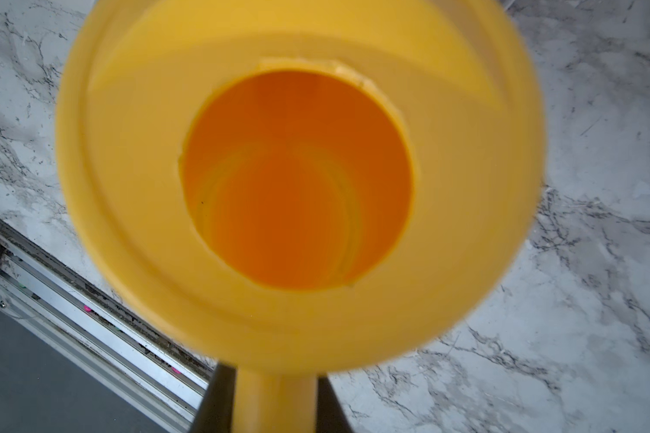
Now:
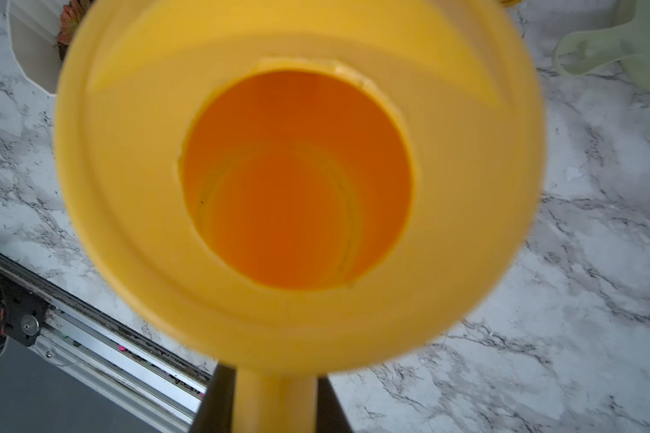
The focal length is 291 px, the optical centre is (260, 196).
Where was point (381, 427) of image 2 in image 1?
[363, 426]
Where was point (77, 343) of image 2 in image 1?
[36, 296]
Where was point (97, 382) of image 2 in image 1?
[58, 340]
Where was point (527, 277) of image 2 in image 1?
[557, 298]
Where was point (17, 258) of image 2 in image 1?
out of view
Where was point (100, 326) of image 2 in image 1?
[63, 282]
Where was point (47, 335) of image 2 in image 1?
[2, 283]
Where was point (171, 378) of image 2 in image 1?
[141, 348]
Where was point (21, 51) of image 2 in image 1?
out of view
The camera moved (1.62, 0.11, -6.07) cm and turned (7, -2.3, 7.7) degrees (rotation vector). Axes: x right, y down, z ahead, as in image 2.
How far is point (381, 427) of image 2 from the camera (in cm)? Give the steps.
Same point in image 1: (363, 426)
Lens distortion: small, but non-square pixels can throw off triangulation
Estimated depth ~ 35.5 cm
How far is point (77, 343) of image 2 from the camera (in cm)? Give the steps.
Same point in image 1: (36, 296)
Lens distortion: small, but non-square pixels can throw off triangulation
Estimated depth ~ 43.0 cm
